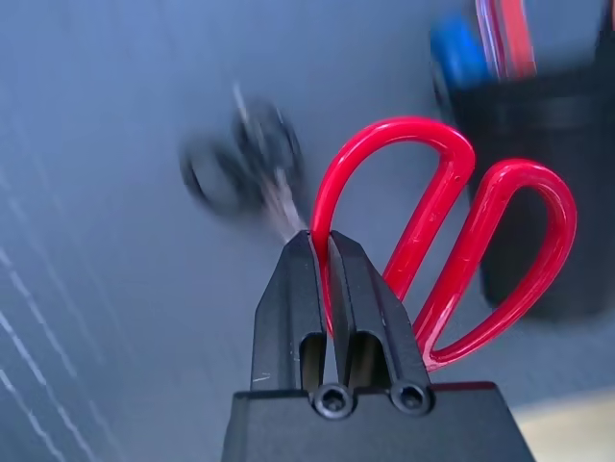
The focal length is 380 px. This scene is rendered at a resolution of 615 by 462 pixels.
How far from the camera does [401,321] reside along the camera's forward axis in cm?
8.9

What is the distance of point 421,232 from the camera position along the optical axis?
0.128 metres

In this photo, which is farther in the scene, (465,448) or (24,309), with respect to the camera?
(24,309)

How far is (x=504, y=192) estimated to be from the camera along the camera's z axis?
0.384 feet

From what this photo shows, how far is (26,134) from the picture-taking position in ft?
0.855

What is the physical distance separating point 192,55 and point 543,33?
0.704ft

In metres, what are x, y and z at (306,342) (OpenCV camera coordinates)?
(0.000, 0.024, 0.084)

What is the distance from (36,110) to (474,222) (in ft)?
0.924

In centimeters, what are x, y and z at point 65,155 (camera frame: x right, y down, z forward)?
(-16.9, -5.5, 26.5)

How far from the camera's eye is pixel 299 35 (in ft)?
0.759

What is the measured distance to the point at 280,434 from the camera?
6.0 cm

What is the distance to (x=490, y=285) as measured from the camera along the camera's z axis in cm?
20.7

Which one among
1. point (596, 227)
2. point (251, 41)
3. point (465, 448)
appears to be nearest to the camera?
point (465, 448)

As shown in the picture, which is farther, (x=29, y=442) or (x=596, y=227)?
(x=29, y=442)

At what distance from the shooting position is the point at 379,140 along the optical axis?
117mm

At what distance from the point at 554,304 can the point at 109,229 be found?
0.956ft

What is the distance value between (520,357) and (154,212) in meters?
0.314

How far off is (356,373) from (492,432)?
37 mm

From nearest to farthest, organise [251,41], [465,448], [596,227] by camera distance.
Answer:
1. [465,448]
2. [596,227]
3. [251,41]

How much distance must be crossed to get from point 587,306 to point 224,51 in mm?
246

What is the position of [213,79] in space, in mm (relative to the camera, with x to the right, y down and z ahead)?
(-60, -99, 243)

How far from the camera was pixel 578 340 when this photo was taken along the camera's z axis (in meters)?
0.305
